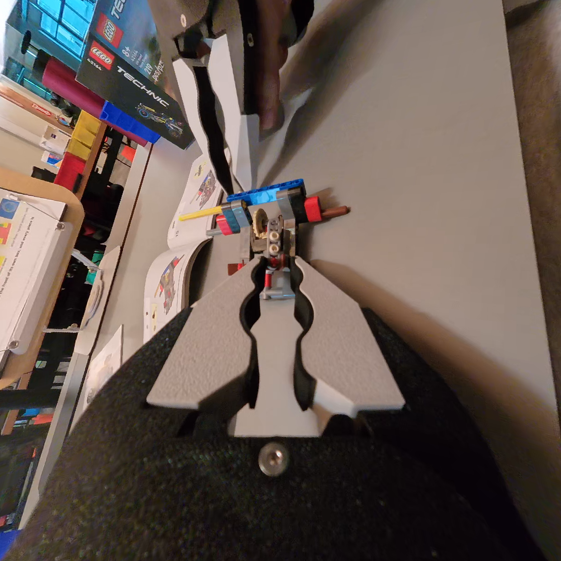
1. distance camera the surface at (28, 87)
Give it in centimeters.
approx. 490.5 cm
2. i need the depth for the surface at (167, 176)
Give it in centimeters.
approx. 43.5 cm
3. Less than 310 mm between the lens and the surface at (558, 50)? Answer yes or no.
yes
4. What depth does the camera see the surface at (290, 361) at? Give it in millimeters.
approx. 149 mm
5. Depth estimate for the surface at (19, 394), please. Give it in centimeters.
approx. 65.3 cm
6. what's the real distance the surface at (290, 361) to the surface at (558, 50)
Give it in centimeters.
approx. 24.3 cm
